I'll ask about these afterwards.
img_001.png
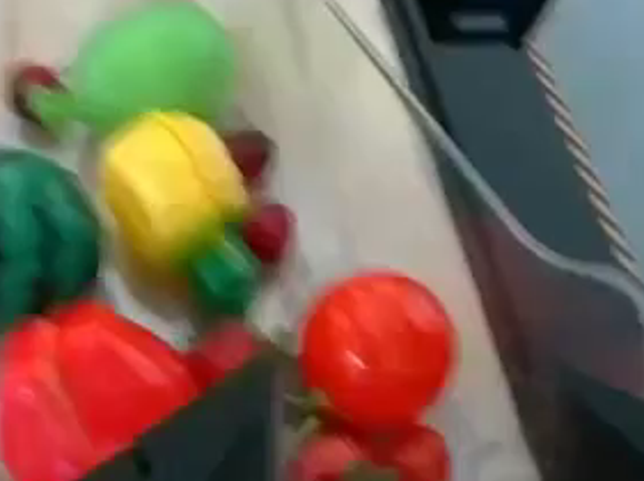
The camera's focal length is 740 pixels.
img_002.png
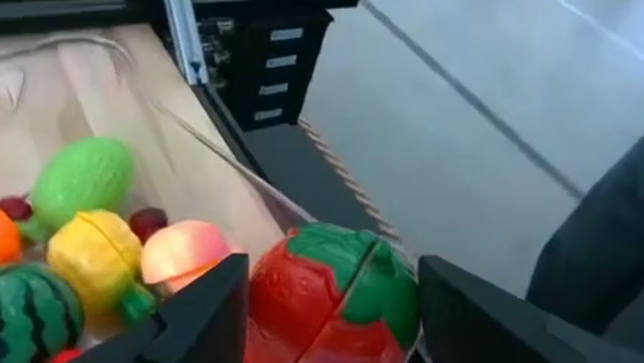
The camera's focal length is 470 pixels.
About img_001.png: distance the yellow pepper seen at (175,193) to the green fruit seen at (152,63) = 59 mm
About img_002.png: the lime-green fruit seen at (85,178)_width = 65 mm
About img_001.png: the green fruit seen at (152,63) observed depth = 278 mm
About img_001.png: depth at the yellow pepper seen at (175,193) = 253 mm
